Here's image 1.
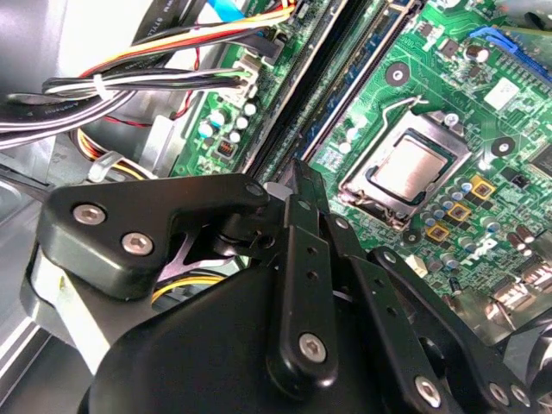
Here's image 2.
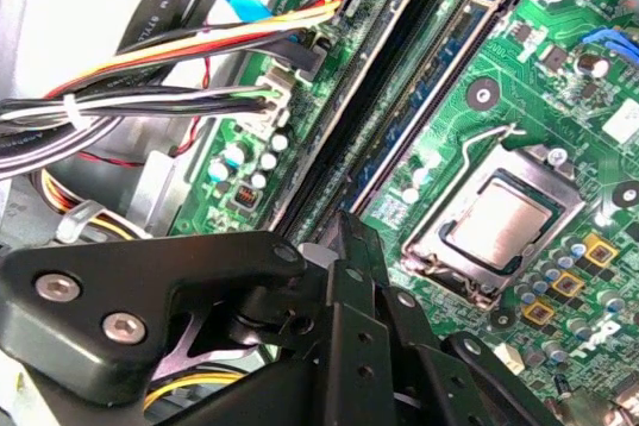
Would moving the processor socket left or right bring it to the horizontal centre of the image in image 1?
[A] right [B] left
[B] left
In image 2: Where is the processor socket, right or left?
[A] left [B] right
[B] right
